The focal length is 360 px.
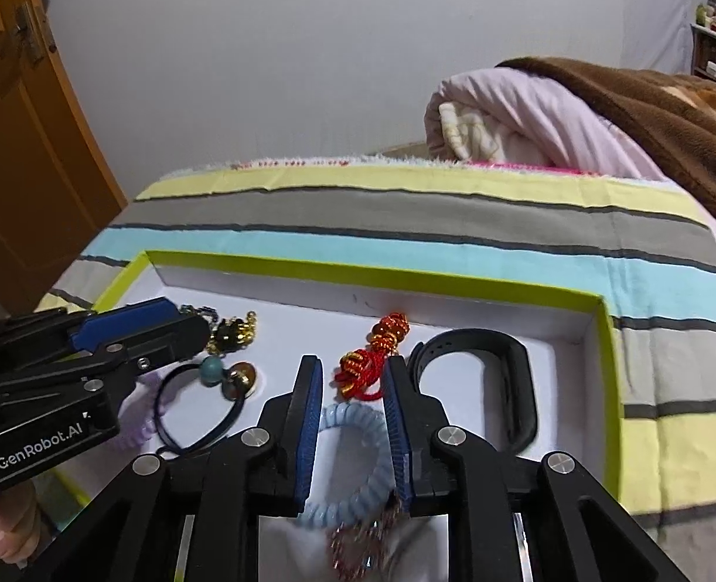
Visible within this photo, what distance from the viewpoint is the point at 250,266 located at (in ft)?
0.644

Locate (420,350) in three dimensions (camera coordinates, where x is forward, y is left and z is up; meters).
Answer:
(0.154, -0.027, -0.026)

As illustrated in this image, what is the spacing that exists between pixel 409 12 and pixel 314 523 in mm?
1253

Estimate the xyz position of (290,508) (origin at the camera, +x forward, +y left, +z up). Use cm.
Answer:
(6.7, 1.4, -4.7)

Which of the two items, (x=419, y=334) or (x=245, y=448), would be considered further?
(x=419, y=334)

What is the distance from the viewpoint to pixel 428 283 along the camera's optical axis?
0.163 m

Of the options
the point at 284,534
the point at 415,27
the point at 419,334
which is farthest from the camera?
the point at 415,27

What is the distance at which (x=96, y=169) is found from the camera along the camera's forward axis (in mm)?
734

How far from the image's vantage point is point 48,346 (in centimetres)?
12.4

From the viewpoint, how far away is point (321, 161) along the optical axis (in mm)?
325

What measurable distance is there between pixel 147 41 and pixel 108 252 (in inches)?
39.07

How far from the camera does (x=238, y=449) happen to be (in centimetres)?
7.2

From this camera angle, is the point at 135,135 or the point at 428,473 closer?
the point at 428,473

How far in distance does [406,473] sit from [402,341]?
0.104 metres

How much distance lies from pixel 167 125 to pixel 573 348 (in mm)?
1299

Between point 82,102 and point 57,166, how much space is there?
383mm

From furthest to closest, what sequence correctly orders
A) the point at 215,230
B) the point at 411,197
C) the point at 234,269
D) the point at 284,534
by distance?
the point at 215,230
the point at 411,197
the point at 234,269
the point at 284,534

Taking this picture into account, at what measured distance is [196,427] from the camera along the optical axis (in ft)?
0.519

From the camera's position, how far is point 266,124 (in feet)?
3.603

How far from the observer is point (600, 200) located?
0.218m

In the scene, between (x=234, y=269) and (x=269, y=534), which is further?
(x=234, y=269)

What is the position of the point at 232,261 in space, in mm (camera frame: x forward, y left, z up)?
(199, 72, 17)

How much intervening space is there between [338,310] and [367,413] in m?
0.065
